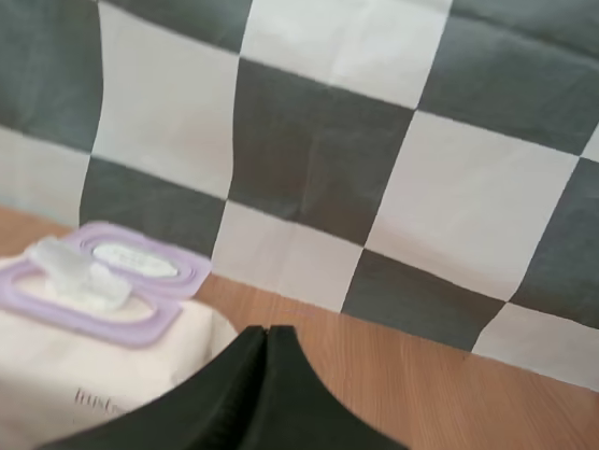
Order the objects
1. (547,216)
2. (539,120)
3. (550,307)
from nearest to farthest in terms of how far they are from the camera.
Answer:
(539,120), (547,216), (550,307)

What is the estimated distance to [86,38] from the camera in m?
0.409

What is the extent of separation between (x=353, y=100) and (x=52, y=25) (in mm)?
301

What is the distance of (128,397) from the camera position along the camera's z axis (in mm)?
202

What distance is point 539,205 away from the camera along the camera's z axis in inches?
14.92

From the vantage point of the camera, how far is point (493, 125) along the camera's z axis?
0.355 meters

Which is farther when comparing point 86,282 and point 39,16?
point 39,16

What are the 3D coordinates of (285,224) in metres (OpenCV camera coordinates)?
(-0.014, 0.000, 0.443)

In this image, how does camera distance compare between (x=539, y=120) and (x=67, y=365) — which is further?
(x=539, y=120)

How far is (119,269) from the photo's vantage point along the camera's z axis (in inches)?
12.15

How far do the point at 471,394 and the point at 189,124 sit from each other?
14.89 inches

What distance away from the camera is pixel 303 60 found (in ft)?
1.162

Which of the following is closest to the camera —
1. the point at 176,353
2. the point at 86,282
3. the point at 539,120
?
the point at 176,353

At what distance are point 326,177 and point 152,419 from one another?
0.351m

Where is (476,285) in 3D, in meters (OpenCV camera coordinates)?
(0.184, 0.063, 0.422)

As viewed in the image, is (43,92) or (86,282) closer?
(86,282)

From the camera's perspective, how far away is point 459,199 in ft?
1.268

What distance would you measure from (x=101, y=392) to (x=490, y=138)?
345 millimetres

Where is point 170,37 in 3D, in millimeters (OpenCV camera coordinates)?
(-116, -169, 379)

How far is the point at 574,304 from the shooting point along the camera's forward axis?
16.25 inches

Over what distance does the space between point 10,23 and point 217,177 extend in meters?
0.245

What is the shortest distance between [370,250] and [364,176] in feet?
0.277

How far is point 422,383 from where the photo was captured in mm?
381
